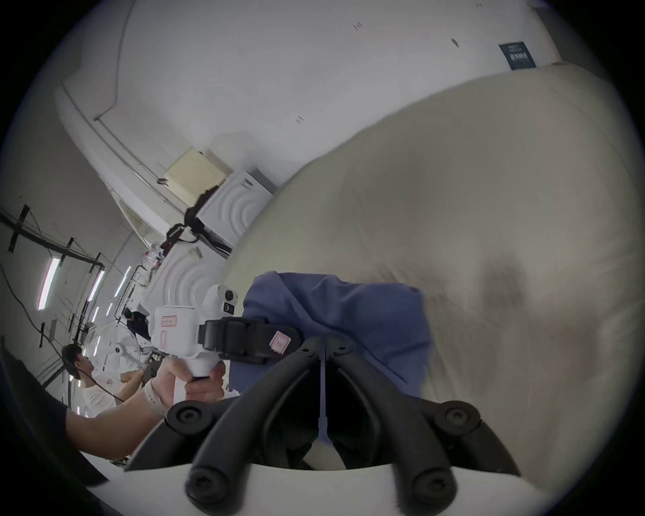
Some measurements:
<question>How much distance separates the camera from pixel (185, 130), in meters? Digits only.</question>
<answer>1.212</answer>
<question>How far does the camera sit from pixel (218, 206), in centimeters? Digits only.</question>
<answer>115.1</answer>
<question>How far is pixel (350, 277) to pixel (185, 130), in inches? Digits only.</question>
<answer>80.1</answer>
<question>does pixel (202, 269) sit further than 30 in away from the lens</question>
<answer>Yes</answer>
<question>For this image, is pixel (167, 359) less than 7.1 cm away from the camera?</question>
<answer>No</answer>
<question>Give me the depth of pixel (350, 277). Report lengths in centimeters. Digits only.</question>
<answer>26.8</answer>
